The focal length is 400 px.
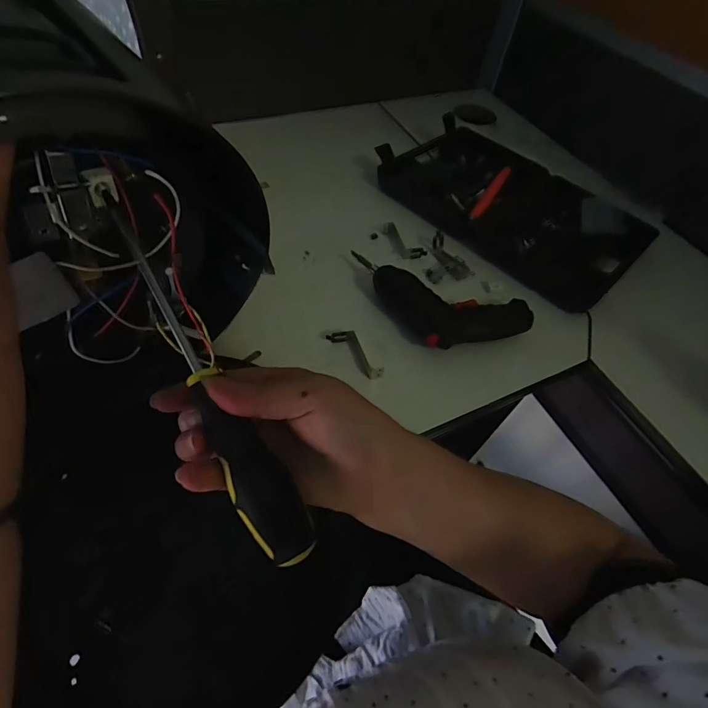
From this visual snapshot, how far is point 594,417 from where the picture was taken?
47.0 centimetres

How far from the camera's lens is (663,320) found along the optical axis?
0.461 meters

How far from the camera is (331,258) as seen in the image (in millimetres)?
501

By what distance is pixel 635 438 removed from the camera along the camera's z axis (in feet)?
1.367

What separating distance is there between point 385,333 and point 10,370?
1.038ft

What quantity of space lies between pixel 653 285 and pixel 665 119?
0.299m

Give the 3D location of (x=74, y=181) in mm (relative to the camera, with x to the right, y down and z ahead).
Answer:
(-148, -92, 215)

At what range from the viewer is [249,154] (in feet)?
2.025

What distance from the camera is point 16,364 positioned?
0.608 feet

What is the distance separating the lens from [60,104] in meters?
0.182

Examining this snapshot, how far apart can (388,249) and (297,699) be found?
0.494 m

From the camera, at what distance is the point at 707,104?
0.518 metres

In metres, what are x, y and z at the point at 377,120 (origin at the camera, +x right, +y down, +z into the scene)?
(0.043, -0.421, 0.731)

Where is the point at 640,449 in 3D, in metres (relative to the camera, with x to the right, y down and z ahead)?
(0.296, 0.098, 0.417)

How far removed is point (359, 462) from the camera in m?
0.209

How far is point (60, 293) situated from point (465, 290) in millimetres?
398

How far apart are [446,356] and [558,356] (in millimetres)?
117

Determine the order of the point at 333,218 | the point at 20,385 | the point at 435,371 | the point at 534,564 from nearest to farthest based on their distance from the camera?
the point at 20,385 < the point at 534,564 < the point at 435,371 < the point at 333,218

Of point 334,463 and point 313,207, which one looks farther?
point 313,207

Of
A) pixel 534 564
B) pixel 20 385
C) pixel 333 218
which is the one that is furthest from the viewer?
pixel 333 218

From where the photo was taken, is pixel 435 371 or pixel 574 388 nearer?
pixel 435 371

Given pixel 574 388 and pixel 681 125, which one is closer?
pixel 574 388

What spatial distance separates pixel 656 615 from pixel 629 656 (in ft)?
0.093
